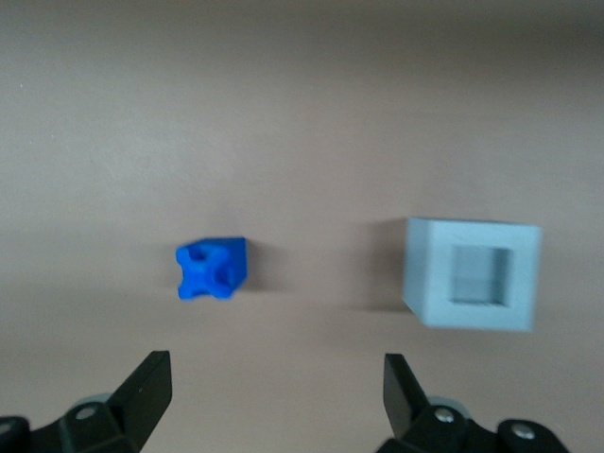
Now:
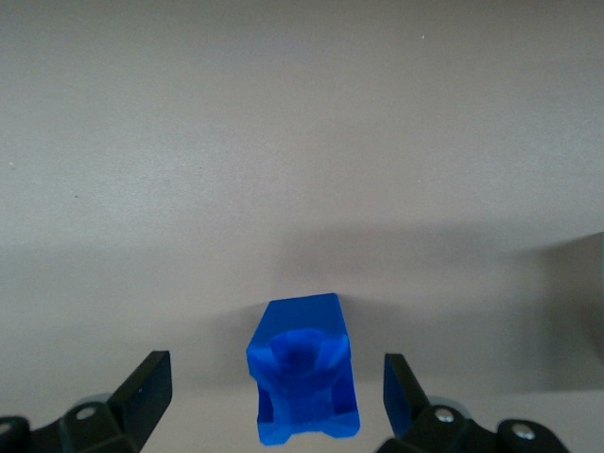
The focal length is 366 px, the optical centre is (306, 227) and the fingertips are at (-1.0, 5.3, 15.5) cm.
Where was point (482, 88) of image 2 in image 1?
[345, 121]
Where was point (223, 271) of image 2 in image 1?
[175, 217]
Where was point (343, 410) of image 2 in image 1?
[221, 285]
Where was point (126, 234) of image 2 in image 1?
[120, 187]
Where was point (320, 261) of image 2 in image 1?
[237, 216]
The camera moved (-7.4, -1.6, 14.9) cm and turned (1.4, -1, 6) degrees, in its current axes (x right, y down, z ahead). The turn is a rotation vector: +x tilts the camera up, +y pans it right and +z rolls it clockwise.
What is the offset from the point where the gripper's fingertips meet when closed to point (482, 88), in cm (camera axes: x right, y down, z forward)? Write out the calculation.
In image 1: (345, 121)
Lens distortion: small
With the camera's turn undone = (345, 121) rotated by (-1.4, 1, -6) degrees = (340, 127)
Disparity in x = 340 - 482 = -142 px
Pixels from centre = 340 - 306 = 34 px
Depth = (focal length * move right - pixels from centre * move ahead) / disparity = (366 * (-7.4) - 34 * 14.9) / (-142) = (-2708.4 - 506.6) / (-142) = -3215 / (-142) = 22.6 cm
Right of the camera = (x - centre x) * depth / focal length = (482 - 306) * 22.6 / 366 = 10.9 cm
Down from the camera = (y - centre y) * depth / focal length = (88 - 227) * 22.6 / 366 = -8.6 cm
From the fingertips = (right, down, depth) - fingertips = (10.9, -8.6, 22.6) - (-1.0, 5.3, 15.5) = (11.9, -13.9, 7.1) cm
Between the fingers? no
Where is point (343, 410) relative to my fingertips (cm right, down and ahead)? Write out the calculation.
In image 1: (221, 285)
Lens distortion: small
With the camera's turn undone = (221, 285) rotated by (-1.4, 1, -6) degrees = (234, 302)
Disparity in x = 234 - 343 = -109 px
Pixels from centre = 234 - 306 = -72 px
Depth = (focal length * move right - pixels from centre * move ahead) / disparity = (366 * (-7.4) - (-72) * 14.9) / (-109) = (-2708.4 - (-1072.8)) / (-109) = -1635.6 / (-109) = 15.0 cm
Right of the camera = (x - centre x) * depth / focal length = (343 - 306) * 15.0 / 366 = 1.5 cm
Down from the camera = (y - centre y) * depth / focal length = (410 - 227) * 15.0 / 366 = 7.5 cm
From the fingertips = (right, down, depth) - fingertips = (1.5, 7.5, 15.0) - (-1.0, 5.3, 15.5) = (2.5, 2.2, -0.5) cm
Between the fingers? no
